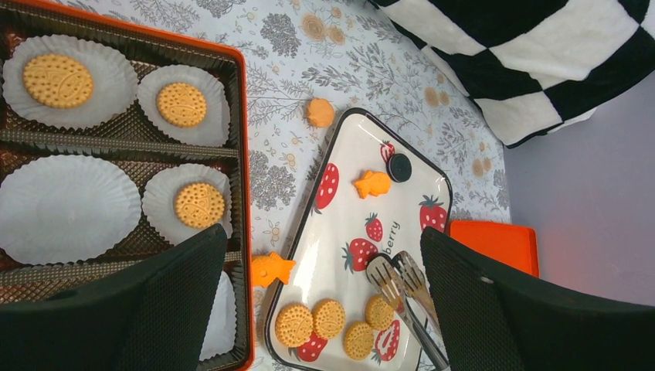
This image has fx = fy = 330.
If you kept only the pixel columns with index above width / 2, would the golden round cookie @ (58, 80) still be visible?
no

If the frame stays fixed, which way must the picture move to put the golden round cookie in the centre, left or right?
right

